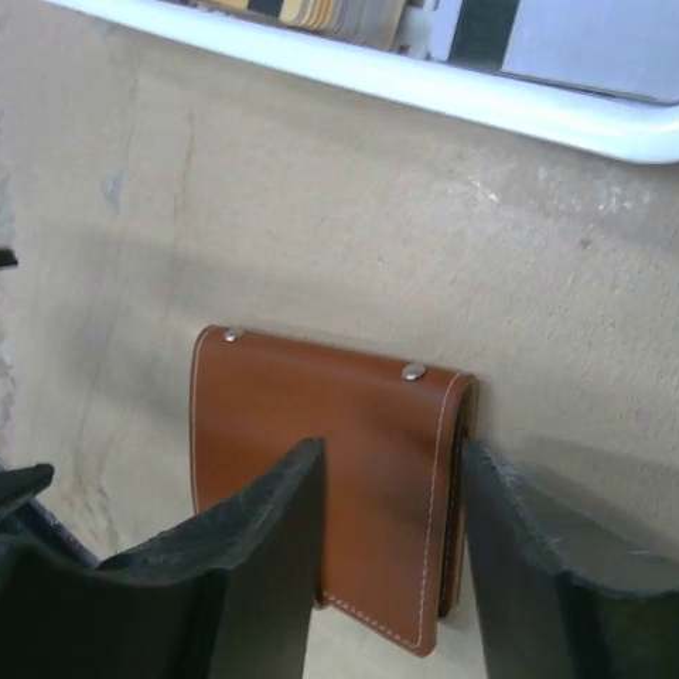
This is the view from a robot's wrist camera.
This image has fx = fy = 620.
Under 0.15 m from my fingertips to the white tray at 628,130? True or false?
True

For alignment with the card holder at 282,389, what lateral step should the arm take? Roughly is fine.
0.04 m to the left

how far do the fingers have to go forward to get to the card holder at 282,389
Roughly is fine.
Roughly 0.04 m

